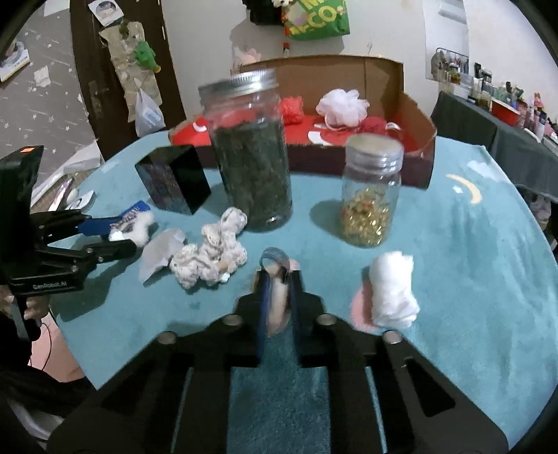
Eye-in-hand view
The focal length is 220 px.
<question>is the surface at x=323, y=151 nearer to camera compared to the surface at x=397, y=270
Reply YES or NO.</question>
<answer>NO.</answer>
<question>Which is the closer of the two, the surface at x=394, y=223 or the surface at x=280, y=298? Use a full sentence.</question>
<answer>Comparing the surface at x=394, y=223 and the surface at x=280, y=298, the smaller distance from the camera belongs to the surface at x=280, y=298.</answer>
<question>Which is more close to camera, the surface at x=233, y=64 or the surface at x=278, y=317? Use a full sentence.</question>
<answer>Comparing the surface at x=233, y=64 with the surface at x=278, y=317, the nearer to the camera is the surface at x=278, y=317.</answer>
<question>Camera distance of the surface at x=383, y=157? Use a full sentence.</question>
<answer>From where the picture was taken, the surface at x=383, y=157 is about 113 millimeters away.</answer>
